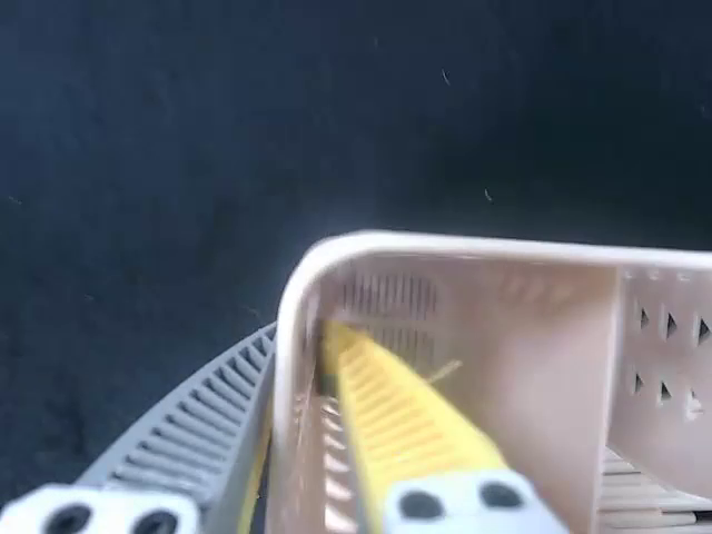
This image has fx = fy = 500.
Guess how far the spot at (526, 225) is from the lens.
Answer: 262mm, roughly.
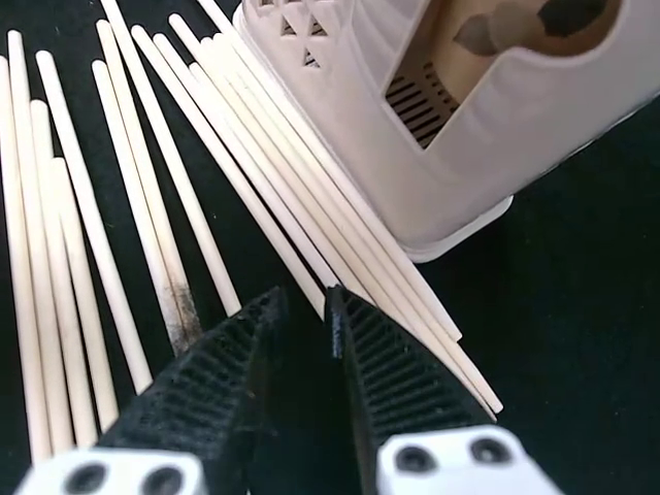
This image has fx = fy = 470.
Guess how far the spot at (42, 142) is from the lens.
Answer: 177mm, roughly.
